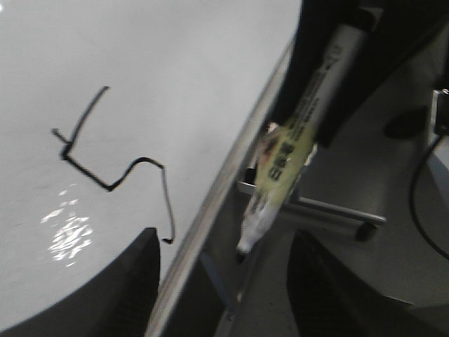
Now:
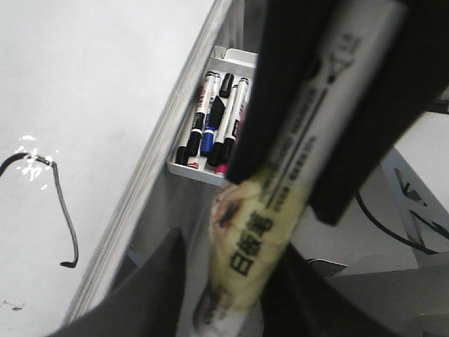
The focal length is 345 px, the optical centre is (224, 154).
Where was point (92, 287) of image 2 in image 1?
[183, 261]
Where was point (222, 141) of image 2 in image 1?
hidden
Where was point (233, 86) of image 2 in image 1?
hidden
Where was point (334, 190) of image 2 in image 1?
moved
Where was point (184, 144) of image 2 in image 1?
[252, 167]
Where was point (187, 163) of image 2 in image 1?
[253, 183]
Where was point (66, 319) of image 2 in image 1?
[164, 280]
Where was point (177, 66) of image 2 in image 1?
[252, 99]
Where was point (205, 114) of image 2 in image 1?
hidden
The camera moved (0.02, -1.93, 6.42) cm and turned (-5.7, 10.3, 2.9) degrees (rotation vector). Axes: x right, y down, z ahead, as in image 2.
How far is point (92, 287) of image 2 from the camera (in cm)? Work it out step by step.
Match in image 1: (183, 261)
Lens distortion: small
Without the rotation = (183, 261) rotated by (5.7, -10.3, -2.9) degrees = (125, 231)
Shift in y = 231 − 287 = -56 px
Pixels from centre = 231 − 154 = 77 px
Depth = (focal length × move down − pixels from centre × move ahead) / shift = (345 × (-1.93) − 77 × 6.42) / (-56) = (-665.85 − 494.34) / (-56) = -1160.19 / (-56) = 20.7 cm
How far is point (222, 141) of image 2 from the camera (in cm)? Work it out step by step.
Match in image 1: hidden, so can't triangulate
Estimated depth ≈ 45.5 cm
